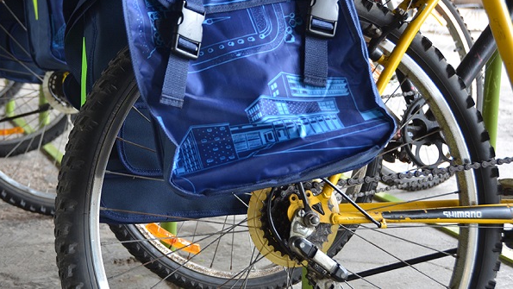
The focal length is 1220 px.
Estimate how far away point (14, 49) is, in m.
2.686
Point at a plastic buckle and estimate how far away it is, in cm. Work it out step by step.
Position in the image: (188, 34)
Edges: (186, 2), (186, 58)
Size in the image = 58 − 2 = 56 px
Actual size ≈ 7.3 cm
Depth = focal length × actual size / size in the image = 1220 × 7.3 / 56 = 159.0 cm
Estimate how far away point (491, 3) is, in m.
1.821
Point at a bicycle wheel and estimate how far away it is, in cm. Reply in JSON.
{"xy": [9, 116], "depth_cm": 318.2}
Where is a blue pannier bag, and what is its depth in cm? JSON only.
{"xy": [229, 50], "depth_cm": 162.1}
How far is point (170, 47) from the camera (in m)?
1.602
